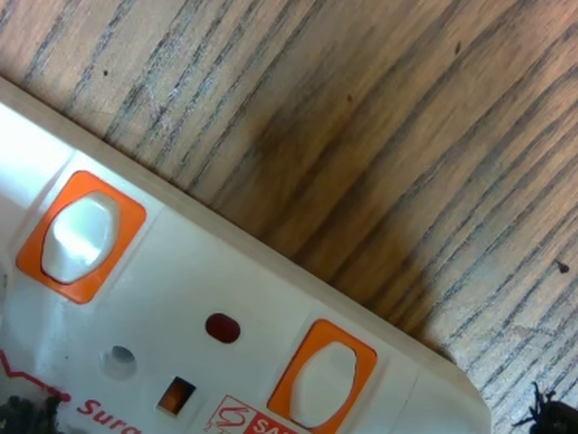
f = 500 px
Operator: Pick the item nearer the photo's right edge: the white elongated power strip or the orange-framed switch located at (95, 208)?
Robot: The white elongated power strip
Operator: Suppose someone rolled the orange-framed switch directly at the white elongated power strip. Would it head toward the right or left of the photo?
Robot: Right
Operator: Once the picture is rotated 180 degrees, which would have the larger top-origin y pixel value, the white elongated power strip or the orange-framed switch?
Robot: The orange-framed switch
